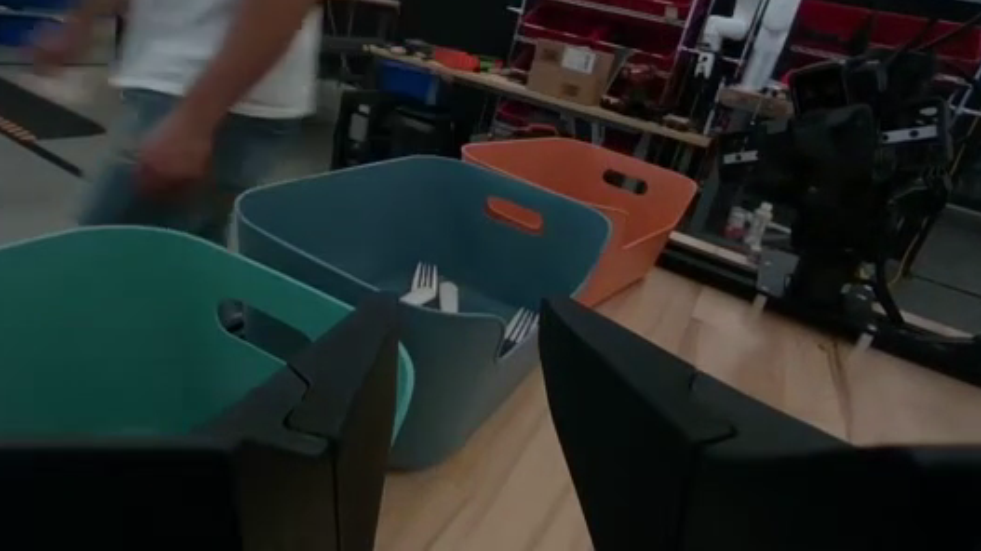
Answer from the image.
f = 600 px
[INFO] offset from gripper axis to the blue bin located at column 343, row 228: left: 3.0 inches / down: 4.4 inches
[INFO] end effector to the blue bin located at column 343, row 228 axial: 13.7 inches
